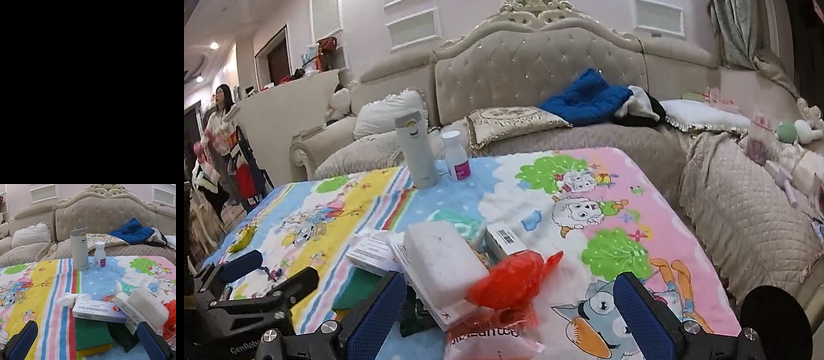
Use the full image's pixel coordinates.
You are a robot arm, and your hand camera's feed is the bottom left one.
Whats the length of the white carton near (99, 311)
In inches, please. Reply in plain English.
It's about 4.2 inches long.
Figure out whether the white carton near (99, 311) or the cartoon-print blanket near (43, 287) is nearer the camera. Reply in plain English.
That's the white carton.
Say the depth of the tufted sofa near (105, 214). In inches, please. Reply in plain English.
50.5 inches.
